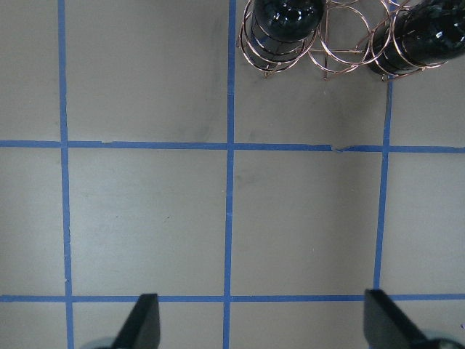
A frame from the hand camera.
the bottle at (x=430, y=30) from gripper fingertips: 351 millimeters
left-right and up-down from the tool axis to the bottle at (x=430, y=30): 198 millimeters right, then 193 millimeters up
